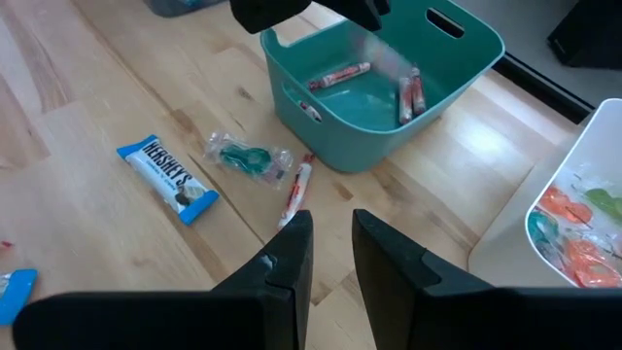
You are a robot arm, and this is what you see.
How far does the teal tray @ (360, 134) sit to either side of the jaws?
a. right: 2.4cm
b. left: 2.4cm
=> a
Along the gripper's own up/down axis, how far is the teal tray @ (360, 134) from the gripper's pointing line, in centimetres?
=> up: 0.3cm
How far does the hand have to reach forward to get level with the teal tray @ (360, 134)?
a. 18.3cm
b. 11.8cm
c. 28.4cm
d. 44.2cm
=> b
